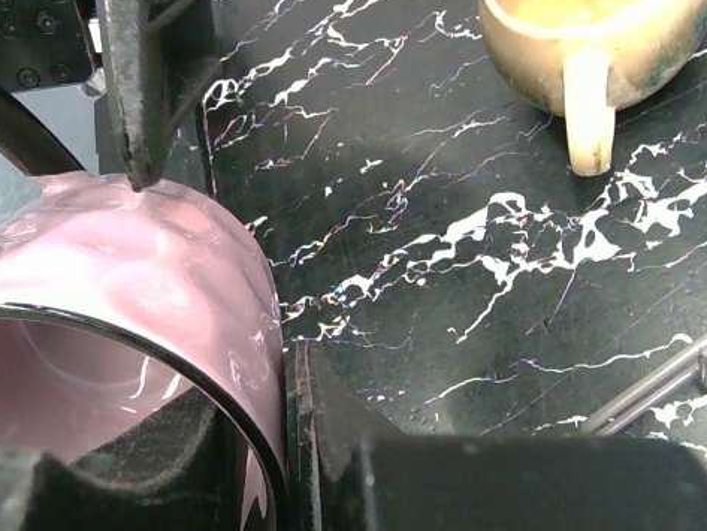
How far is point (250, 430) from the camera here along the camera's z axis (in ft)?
0.314

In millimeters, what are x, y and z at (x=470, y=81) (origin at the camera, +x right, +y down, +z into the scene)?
(72, -115, 378)

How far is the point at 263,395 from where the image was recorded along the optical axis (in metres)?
0.104

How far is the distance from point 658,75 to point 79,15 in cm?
24.7

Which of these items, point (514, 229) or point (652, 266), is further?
point (514, 229)

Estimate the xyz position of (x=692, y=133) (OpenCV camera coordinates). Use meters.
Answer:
(0.170, -0.066, 0.310)

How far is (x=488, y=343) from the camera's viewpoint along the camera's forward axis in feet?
1.078

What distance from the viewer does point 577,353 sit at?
1.005ft

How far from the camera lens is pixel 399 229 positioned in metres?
0.374

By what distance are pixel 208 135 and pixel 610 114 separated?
319mm

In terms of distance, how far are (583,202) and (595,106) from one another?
0.252 ft

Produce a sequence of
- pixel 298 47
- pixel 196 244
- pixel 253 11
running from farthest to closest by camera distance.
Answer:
1. pixel 253 11
2. pixel 298 47
3. pixel 196 244

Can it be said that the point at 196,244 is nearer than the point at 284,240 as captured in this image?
Yes

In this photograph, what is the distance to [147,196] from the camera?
130 millimetres

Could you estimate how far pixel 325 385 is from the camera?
10.7cm

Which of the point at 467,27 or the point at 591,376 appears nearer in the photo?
the point at 591,376

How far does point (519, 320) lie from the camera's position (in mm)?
324

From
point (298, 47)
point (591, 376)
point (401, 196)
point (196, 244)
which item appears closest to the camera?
point (196, 244)

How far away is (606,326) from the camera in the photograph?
303 millimetres

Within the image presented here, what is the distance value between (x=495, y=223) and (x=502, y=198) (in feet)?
0.051

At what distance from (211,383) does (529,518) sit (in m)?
0.068

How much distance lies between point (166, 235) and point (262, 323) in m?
0.027

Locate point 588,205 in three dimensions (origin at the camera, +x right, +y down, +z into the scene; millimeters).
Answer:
(124, -32, 324)
